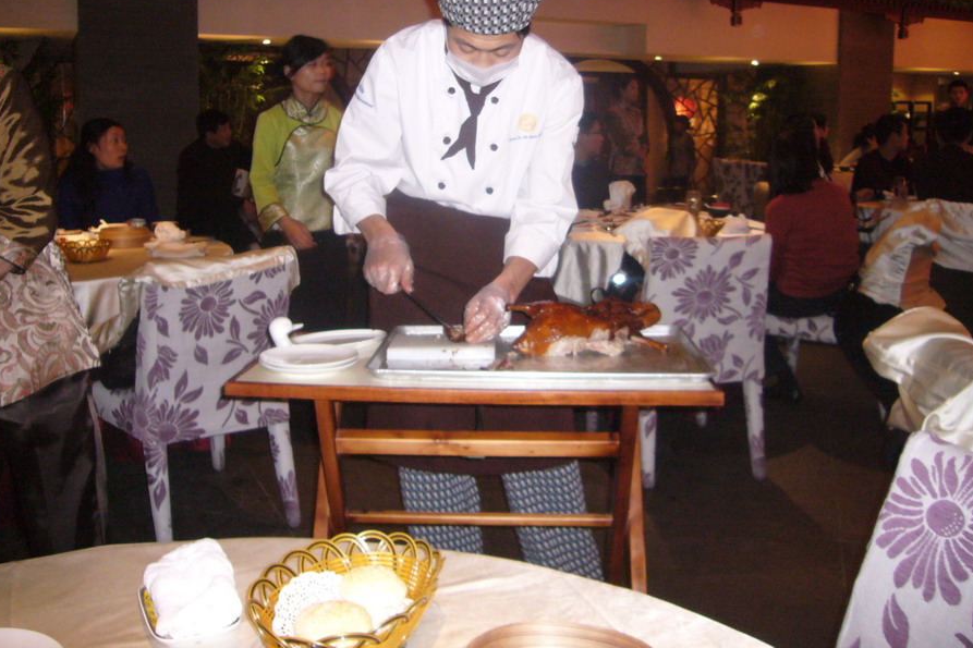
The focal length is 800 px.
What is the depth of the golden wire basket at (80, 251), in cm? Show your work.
Opposite edges: (58, 247), (111, 247)
True size ≈ 21.8 cm
Size in the image = 111 - 58 = 53 px
Distance from the camera = focal length · true size / size in the image = 800 · 21.8 / 53 = 329.1 cm
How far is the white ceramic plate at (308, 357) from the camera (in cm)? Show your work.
Opposite edges: (258, 358), (358, 358)
True size ≈ 18.0 cm
Size in the image = 358 - 258 = 100 px
Distance from the camera = focal length · true size / size in the image = 800 · 18.0 / 100 = 144.0 cm
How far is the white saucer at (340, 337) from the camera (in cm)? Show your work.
Opposite edges: (291, 339), (385, 336)
True size ≈ 19.1 cm
Size in the image = √((385 - 291)² + (339 - 336)²) = 94 px
Distance from the camera = focal length · true size / size in the image = 800 · 19.1 / 94 = 162.6 cm
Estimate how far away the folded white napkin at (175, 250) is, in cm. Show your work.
Opposite edges: (147, 251), (206, 249)
True size ≈ 25.7 cm
Size in the image = √((206 - 147)² + (251 - 249)²) = 59 px
Distance from the camera = focal length · true size / size in the image = 800 · 25.7 / 59 = 348.5 cm
